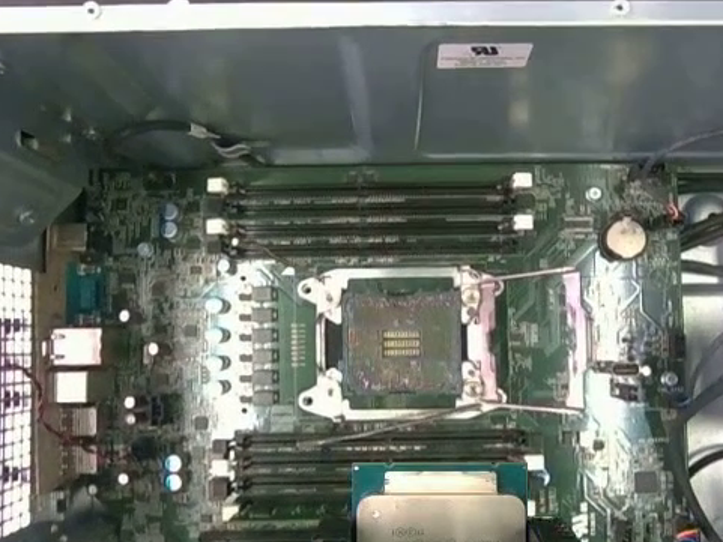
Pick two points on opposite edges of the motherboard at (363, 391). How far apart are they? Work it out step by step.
Physical size: about 30.6 cm
Edges: (52, 405), (681, 377)
Size in the image = sqrt((681 - 52)^2 + (405 - 377)^2) = 630 px
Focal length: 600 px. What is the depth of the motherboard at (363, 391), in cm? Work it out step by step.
Depth = focal length * physical size / size in the image = 600 * 30.6 / 630 = 29.1 cm
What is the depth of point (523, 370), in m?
0.301
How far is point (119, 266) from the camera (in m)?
0.302
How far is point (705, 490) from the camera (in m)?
0.311
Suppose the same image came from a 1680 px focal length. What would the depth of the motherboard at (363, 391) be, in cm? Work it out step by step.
Depth = focal length * physical size / size in the image = 1680 * 30.6 / 630 = 81.6 cm
